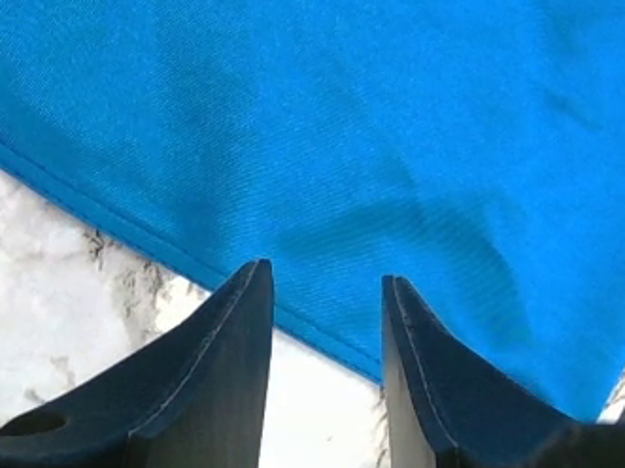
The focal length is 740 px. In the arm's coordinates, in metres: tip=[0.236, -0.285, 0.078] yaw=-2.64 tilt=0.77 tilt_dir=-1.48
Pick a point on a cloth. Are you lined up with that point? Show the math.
Cloth: at (454, 16)
Going straight down, the gripper lands at: (251, 231)
Error right in the picture ~ 0.060 m
Error up in the picture ~ 0.059 m
Picture right, in the arm's axes = (cos(yaw), sin(yaw)) = (cos(-2.64), sin(-2.64)) = (-0.877, -0.481)
Picture up, in the arm's axes = (-sin(yaw), cos(yaw)) = (0.481, -0.877)
Move = error right * picture right + error up * picture up = 0.060 * (-0.877, -0.481) + 0.059 * (0.481, -0.877) = (-0.024, -0.081) m
Goal = tip + move = (0.236, -0.285) + (-0.024, -0.081) = (0.212, -0.366) m
Distance to move = sqrt((-0.024)**2 + (-0.081)**2) = 0.084 m
Lined up (within 0.02 m)? 0.084 >= 0.02, so no
